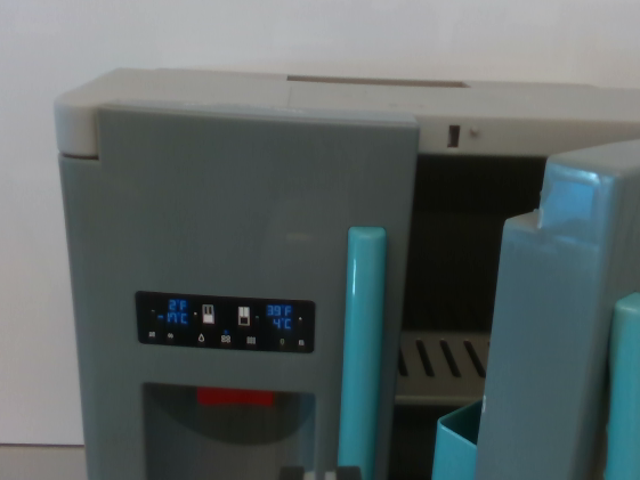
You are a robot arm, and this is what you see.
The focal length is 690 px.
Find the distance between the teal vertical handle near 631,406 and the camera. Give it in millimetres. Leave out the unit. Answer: 266
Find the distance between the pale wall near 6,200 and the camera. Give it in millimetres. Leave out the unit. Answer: 551
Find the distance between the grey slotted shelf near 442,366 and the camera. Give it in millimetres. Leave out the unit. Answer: 458
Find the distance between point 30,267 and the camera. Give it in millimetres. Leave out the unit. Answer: 569
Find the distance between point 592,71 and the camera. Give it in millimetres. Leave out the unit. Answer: 539
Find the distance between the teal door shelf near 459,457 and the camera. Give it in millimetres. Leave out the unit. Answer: 319
